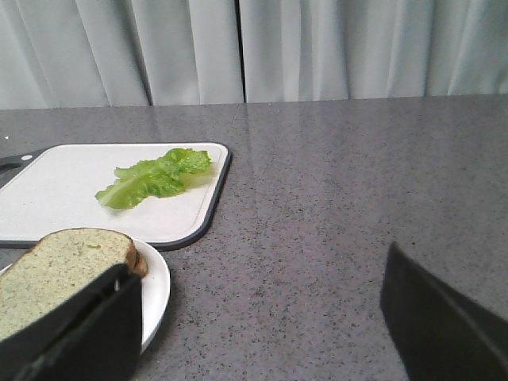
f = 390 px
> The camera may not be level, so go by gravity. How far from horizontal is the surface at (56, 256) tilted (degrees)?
approximately 1°
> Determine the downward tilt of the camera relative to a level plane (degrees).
approximately 33°
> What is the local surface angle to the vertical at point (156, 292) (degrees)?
approximately 64°
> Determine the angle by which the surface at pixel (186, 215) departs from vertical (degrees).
approximately 87°
